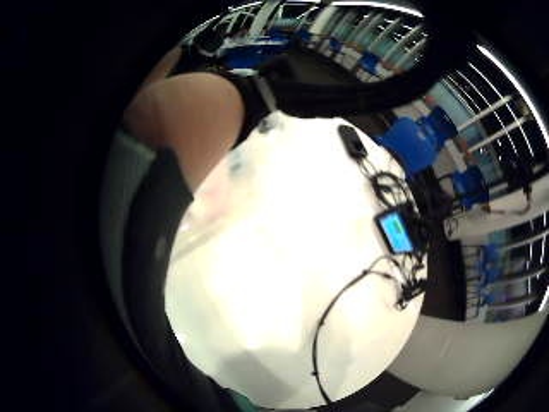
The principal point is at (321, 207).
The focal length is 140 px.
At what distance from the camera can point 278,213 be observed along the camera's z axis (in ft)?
0.910

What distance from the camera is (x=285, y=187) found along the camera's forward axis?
298 mm

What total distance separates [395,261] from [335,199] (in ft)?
0.708

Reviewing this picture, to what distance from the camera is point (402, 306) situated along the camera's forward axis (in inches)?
10.80

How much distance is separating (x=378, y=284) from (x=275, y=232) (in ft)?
0.874

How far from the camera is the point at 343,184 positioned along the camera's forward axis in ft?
1.130

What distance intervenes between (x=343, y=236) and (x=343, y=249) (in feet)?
0.101

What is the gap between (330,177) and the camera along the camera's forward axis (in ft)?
1.110

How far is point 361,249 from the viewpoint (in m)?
0.305

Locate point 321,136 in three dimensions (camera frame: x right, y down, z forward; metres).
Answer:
(-0.001, -0.208, 0.377)

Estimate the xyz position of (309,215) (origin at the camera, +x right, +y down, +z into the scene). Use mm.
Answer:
(-26, 16, 298)

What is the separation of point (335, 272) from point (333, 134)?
37.6 cm

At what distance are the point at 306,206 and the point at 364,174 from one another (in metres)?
0.185

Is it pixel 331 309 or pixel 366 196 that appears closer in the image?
pixel 331 309

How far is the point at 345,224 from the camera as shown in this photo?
317 millimetres

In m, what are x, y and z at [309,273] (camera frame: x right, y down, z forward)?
(-0.025, 0.132, 0.260)

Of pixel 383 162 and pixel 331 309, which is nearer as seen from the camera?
pixel 331 309

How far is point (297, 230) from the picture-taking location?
0.280 m

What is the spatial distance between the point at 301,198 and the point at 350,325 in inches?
12.62

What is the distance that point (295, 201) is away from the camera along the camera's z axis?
0.973ft
